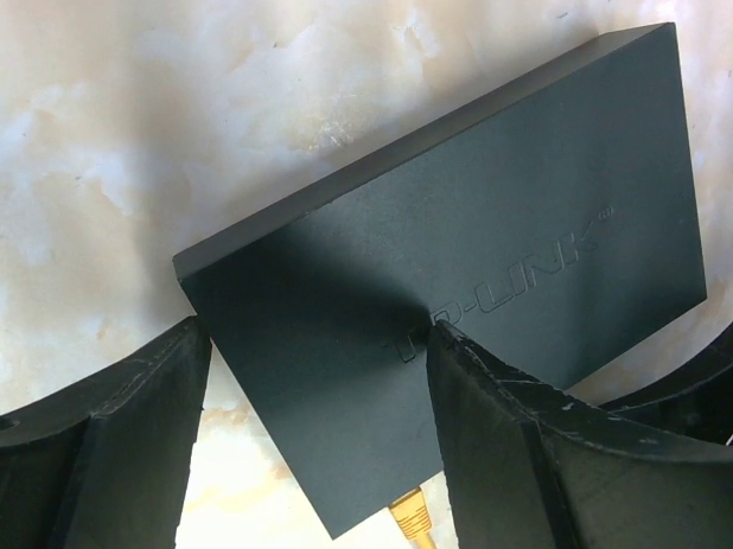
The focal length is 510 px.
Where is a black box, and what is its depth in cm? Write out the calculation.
Position in the image: (509, 225)
Edge pixels: (250, 399), (687, 140)
Apparent span = sqrt((687 - 250)^2 + (399 - 140)^2) = 508 px
Actual span: about 15.7 cm
Distance from the camera = focal length * actual span / apparent span = 510 * 15.7 / 508 = 15.8 cm
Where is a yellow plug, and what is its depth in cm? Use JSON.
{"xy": [407, 509], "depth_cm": 18.0}
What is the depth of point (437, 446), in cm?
16.4
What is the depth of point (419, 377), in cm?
15.6
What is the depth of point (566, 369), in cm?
17.1
